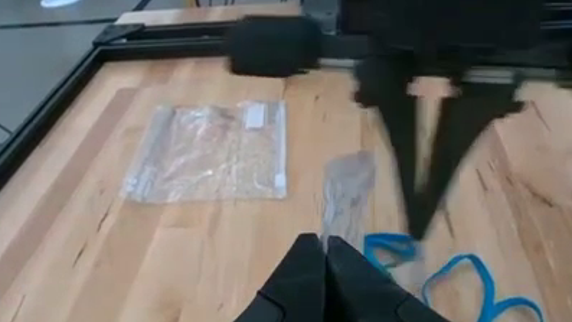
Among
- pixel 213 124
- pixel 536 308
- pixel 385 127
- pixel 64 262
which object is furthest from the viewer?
pixel 213 124

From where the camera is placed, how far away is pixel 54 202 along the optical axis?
44.0cm

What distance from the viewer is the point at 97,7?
2952 millimetres

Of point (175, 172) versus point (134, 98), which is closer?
point (175, 172)

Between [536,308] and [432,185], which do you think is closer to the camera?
[432,185]

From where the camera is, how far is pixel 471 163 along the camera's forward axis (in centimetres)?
43.0

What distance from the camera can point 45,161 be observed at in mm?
496

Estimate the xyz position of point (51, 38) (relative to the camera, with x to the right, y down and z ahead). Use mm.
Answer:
(-1333, -693, 2639)

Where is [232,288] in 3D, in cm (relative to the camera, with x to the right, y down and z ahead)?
(-4.0, 9.5, 34.6)

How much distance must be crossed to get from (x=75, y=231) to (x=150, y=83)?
0.854ft

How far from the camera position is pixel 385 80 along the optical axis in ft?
0.666

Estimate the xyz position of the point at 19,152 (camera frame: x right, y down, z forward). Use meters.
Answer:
(-0.290, -0.009, 0.500)

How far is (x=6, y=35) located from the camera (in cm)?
275.0

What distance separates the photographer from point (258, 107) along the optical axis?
53.8 centimetres

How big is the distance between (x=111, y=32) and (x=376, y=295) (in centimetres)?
71.0

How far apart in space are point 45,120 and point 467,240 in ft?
1.550

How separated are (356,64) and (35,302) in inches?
11.98

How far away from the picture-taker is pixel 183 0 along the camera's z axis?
2927 mm

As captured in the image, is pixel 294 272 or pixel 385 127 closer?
pixel 294 272

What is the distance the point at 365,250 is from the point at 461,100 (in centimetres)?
18.7

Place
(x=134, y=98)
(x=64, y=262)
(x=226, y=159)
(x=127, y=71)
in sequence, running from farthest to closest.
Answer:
1. (x=127, y=71)
2. (x=134, y=98)
3. (x=226, y=159)
4. (x=64, y=262)

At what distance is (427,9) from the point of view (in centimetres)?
14.9

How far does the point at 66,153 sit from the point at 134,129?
76 mm
